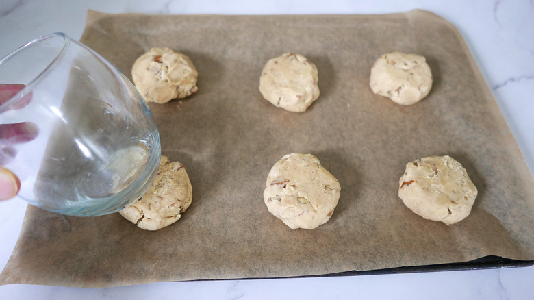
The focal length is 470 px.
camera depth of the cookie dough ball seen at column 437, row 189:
404 millimeters.
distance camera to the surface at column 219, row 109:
463 millimeters.
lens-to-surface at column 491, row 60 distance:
524 millimeters.
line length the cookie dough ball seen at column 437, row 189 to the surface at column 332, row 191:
93 millimeters.
